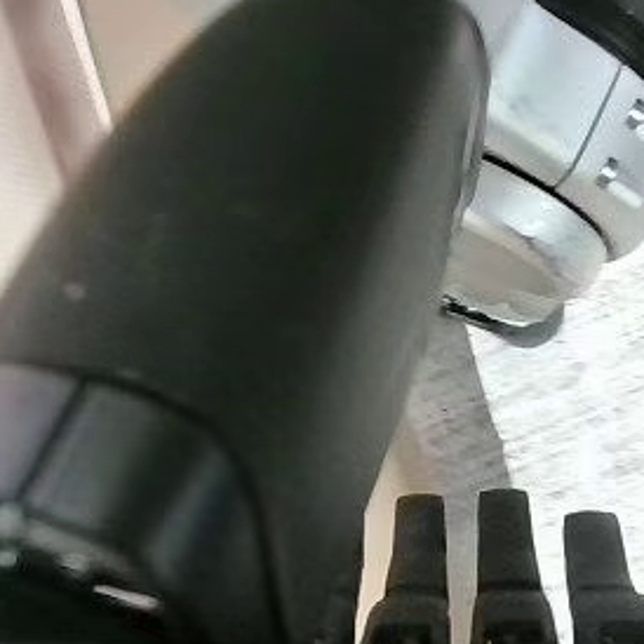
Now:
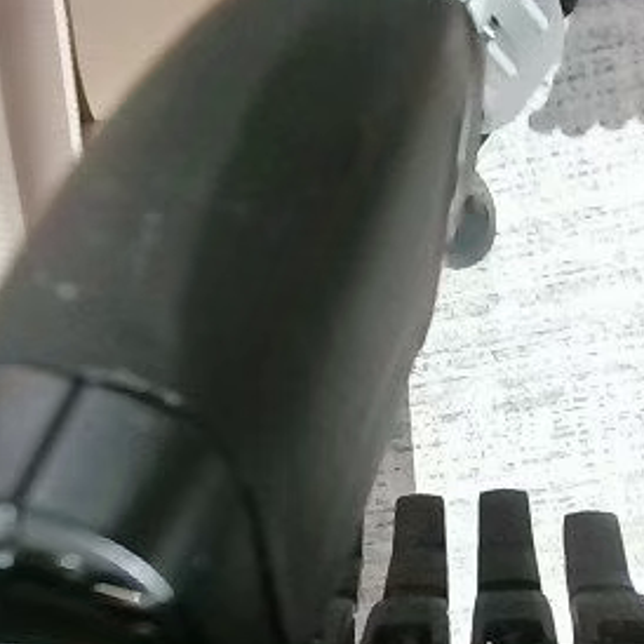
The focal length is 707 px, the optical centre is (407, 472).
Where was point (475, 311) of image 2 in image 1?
[561, 383]
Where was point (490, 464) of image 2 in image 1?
hidden
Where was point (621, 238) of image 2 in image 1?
out of view
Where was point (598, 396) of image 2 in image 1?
out of view
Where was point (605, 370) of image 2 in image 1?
out of view
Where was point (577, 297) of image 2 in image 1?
out of view
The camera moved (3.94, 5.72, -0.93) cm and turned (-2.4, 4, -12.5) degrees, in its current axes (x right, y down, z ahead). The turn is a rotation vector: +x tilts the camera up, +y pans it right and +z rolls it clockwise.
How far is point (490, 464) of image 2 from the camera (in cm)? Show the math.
Match in image 1: hidden, so can't triangulate
Depth: about 57.0 cm
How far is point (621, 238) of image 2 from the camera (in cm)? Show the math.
Match in image 1: out of view, so can't triangulate
Depth: about 52.5 cm
